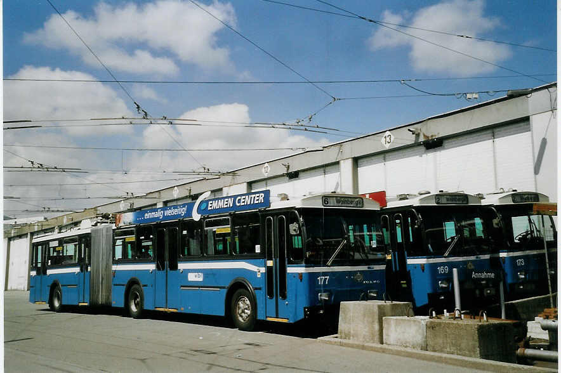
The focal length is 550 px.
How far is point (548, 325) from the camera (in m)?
8.164
